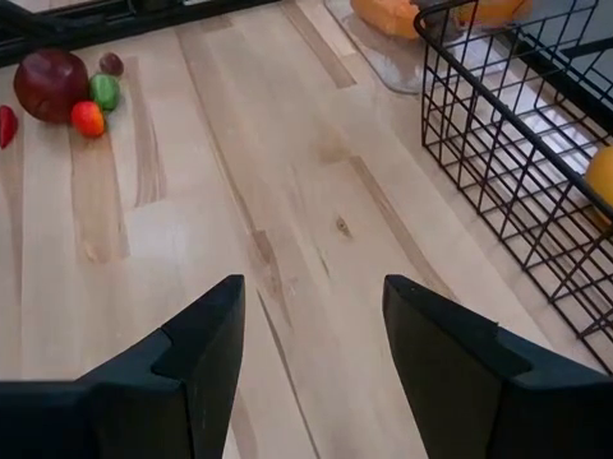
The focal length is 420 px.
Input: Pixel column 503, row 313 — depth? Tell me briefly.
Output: From where the picture was taken, pixel column 503, row 313 is about 30.4 centimeters away.
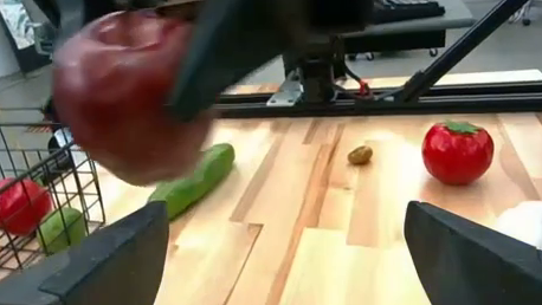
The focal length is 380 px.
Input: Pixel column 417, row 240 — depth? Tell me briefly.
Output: From where the picture was taken, pixel column 417, row 240 is about 10.3 centimeters away.
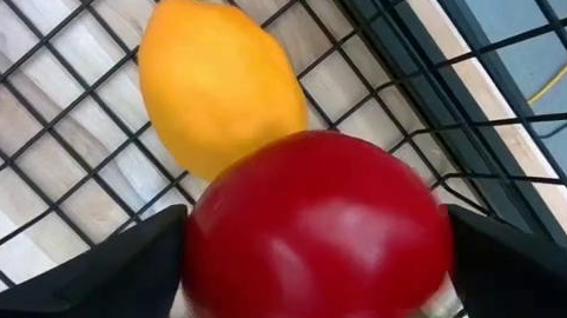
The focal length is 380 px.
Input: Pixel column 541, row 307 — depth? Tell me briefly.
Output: From where the picture was taken, pixel column 541, row 307 is about 7.1 centimeters away.
